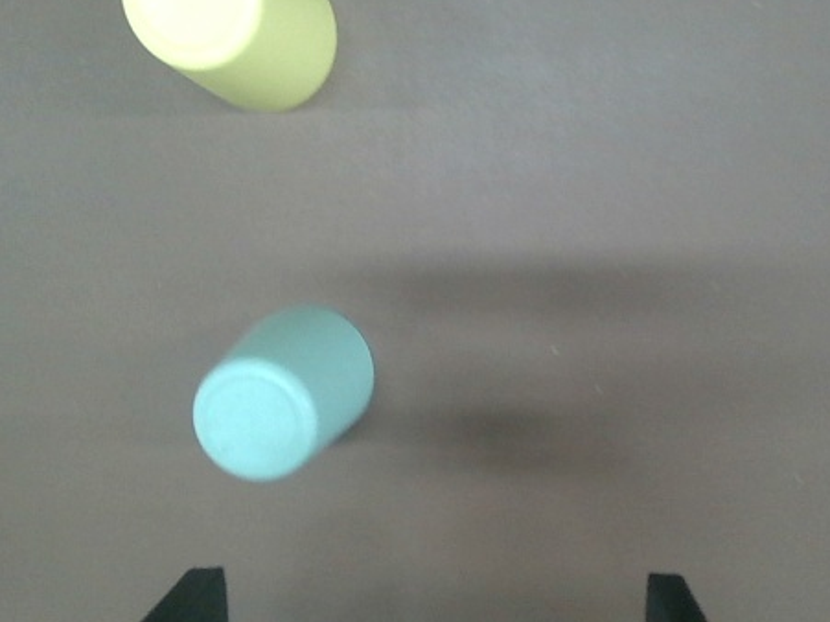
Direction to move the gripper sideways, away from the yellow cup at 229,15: right.
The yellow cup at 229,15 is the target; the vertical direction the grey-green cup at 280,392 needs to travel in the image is up.
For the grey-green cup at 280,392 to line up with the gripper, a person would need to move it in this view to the right.
